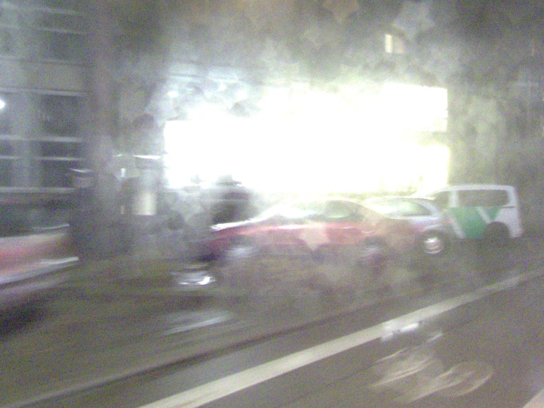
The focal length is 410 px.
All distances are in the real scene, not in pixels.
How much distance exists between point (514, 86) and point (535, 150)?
17.1 feet

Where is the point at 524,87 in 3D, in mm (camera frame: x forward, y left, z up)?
(33452, -20528, 9121)

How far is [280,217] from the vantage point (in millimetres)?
8052

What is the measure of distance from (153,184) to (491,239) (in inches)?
497

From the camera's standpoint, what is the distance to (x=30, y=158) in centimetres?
1181

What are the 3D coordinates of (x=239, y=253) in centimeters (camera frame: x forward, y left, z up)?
(813, 65, -94)

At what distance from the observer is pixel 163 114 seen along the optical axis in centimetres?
1633

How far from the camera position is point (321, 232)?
8.10 meters

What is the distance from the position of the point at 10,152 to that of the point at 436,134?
23184 millimetres

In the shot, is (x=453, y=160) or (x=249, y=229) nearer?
(x=249, y=229)

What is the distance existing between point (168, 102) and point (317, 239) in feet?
35.5

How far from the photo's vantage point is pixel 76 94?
39.6 ft

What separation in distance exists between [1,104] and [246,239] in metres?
10.9

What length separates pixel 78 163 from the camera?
12.2 metres

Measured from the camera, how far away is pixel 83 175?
10.8 metres

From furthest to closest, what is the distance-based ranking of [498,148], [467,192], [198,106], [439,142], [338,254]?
1. [498,148]
2. [439,142]
3. [198,106]
4. [467,192]
5. [338,254]

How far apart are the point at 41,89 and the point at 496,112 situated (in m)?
29.9

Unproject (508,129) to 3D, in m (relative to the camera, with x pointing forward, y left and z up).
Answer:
(31.58, -18.13, 5.52)

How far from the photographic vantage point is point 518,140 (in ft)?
108

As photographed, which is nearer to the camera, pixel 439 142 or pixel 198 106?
pixel 198 106

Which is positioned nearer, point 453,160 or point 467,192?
point 467,192

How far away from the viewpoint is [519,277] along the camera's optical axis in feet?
38.9

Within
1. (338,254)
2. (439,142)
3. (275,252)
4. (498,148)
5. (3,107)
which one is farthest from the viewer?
(498,148)
